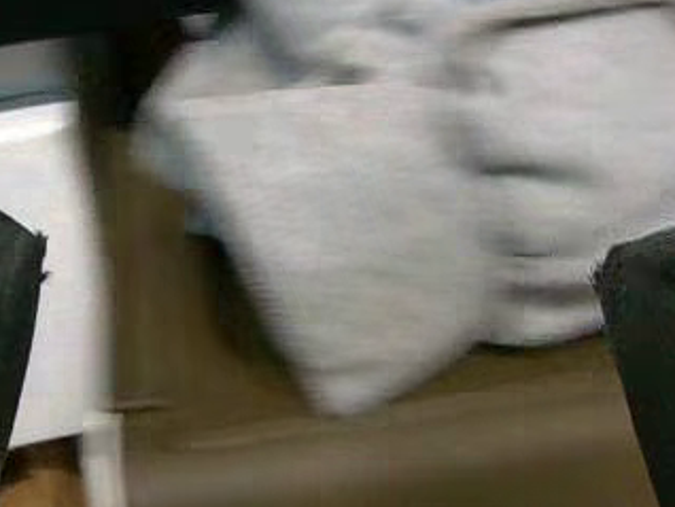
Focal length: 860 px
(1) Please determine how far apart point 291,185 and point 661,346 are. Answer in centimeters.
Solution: 8.2 centimeters
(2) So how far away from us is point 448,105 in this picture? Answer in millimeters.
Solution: 165 millimeters
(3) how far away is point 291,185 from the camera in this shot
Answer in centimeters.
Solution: 16.1 centimeters
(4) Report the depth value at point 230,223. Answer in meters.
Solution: 0.163 meters
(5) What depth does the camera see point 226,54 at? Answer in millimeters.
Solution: 256 millimeters
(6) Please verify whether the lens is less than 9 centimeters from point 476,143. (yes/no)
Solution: no
